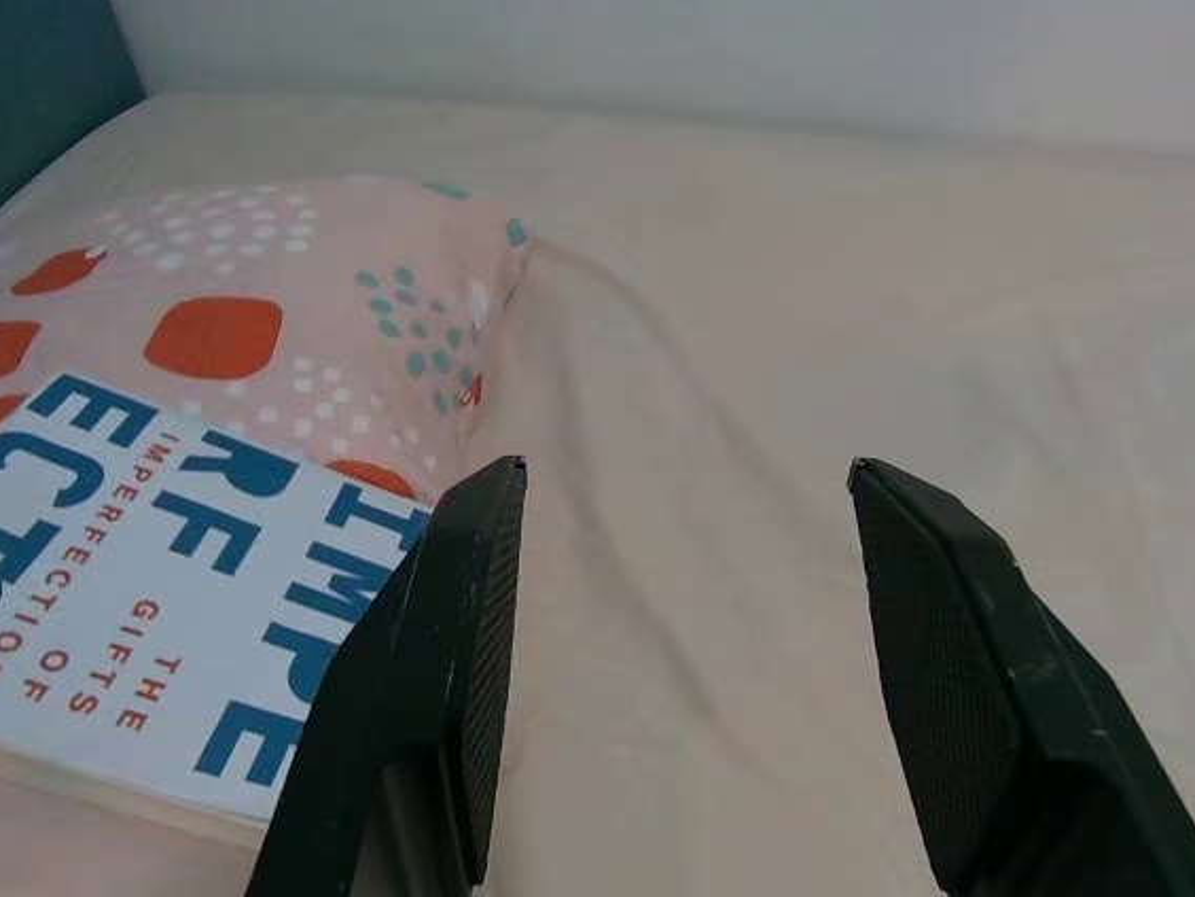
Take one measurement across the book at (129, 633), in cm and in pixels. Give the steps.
Real size ≈ 13.9 cm
Edges: (69, 794), (207, 426)
Size in pixels = √((207 - 69)² + (794 - 426)²) = 393 px
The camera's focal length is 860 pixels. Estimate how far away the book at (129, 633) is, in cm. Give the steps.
Depth = focal length × real size / size in pixels = 860 × 13.9 / 393 = 30.4 cm
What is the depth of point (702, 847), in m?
0.373
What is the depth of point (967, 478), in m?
0.535
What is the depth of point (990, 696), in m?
0.073
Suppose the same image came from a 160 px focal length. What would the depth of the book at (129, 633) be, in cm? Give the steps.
Depth = focal length × real size / size in pixels = 160 × 13.9 / 393 = 5.7 cm
